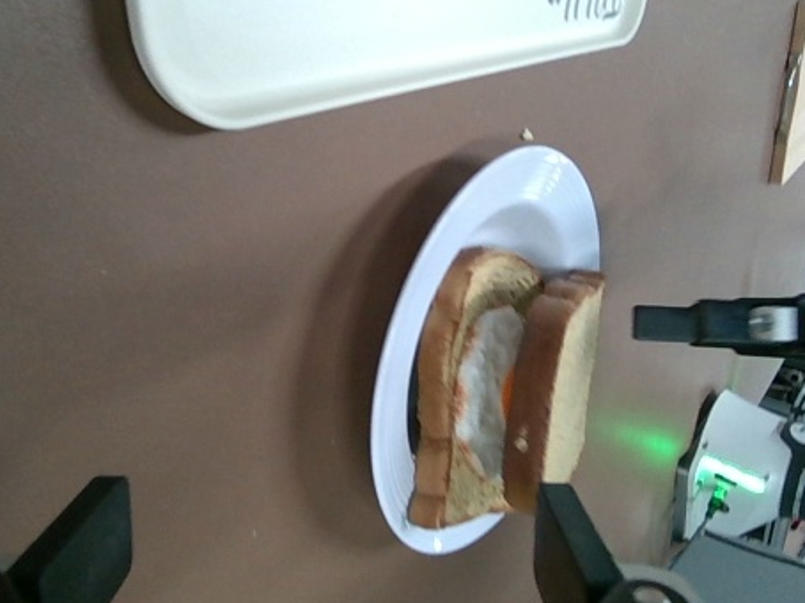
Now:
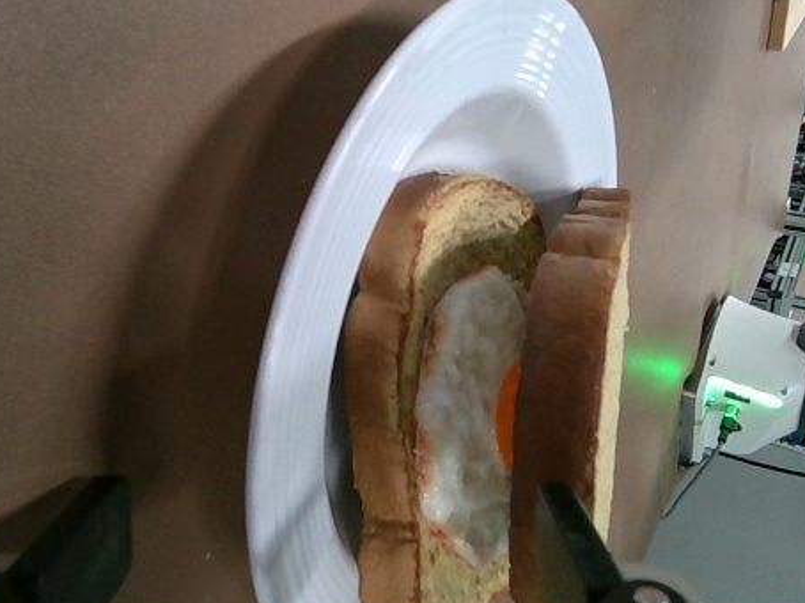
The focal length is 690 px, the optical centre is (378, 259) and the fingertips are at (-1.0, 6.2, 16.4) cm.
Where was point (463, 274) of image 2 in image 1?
[492, 306]
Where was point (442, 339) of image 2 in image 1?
[476, 339]
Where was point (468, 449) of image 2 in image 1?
[485, 404]
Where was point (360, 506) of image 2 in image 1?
[419, 429]
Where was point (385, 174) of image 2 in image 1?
[454, 245]
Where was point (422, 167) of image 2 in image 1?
[474, 242]
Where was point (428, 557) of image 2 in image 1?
[455, 461]
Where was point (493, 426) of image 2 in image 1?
[500, 395]
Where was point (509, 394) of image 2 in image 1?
[510, 378]
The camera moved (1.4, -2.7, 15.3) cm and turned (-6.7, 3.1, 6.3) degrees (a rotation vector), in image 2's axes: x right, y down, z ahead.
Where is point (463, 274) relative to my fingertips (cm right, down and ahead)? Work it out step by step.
Match in image 1: (492, 306)
Lens distortion: small
Without the rotation = (492, 306) rotated by (6.7, -3.1, -6.3) degrees = (454, 215)
Parallax in y = 215 − 274 = -59 px
Pixels from centre = 215 − 259 = -44 px
Depth = (focal length × move down − pixels from centre × move ahead) ÷ parallax = (690 × (-2.7) − (-44) × 15.3) ÷ (-59) = (-1863 − (-673.2)) ÷ (-59) = -1189.8 ÷ (-59) = 20.2 cm
Right of the camera = (x − centre x) × depth ÷ focal length = (463 − 378) × 20.2 ÷ 690 = 2.5 cm
Down from the camera = (y − centre y) × depth ÷ focal length = (274 − 259) × 20.2 ÷ 690 = 0.4 cm
Offset = (right, down, depth) − fingertips = (2.5, 0.4, 20.2) − (-1.0, 6.2, 16.4) = (3.5, -5.8, 3.8) cm
Would closing now pinch that exact spot? no
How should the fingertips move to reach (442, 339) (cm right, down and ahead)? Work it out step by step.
Match in image 1: (476, 339)
Lens distortion: small
Without the rotation = (476, 339) rotated by (6.7, -3.1, -6.3) degrees = (441, 249)
Parallax in y = 249 − 339 = -90 px
Pixels from centre = 249 − 259 = -10 px
Depth = (focal length × move down − pixels from centre × move ahead) ÷ parallax = (690 × (-2.7) − (-10) × 15.3) ÷ (-90) = (-1863 − (-153)) ÷ (-90) = -1710 ÷ (-90) = 19.0 cm
Right of the camera = (x − centre x) × depth ÷ focal length = (442 − 378) × 19.0 ÷ 690 = 1.8 cm
Down from the camera = (y − centre y) × depth ÷ focal length = (339 − 259) × 19.0 ÷ 690 = 2.2 cm
Offset = (right, down, depth) − fingertips = (1.8, 2.2, 19.0) − (-1.0, 6.2, 16.4) = (2.8, -4.0, 2.6) cm
Would closing now pinch that exact spot? no
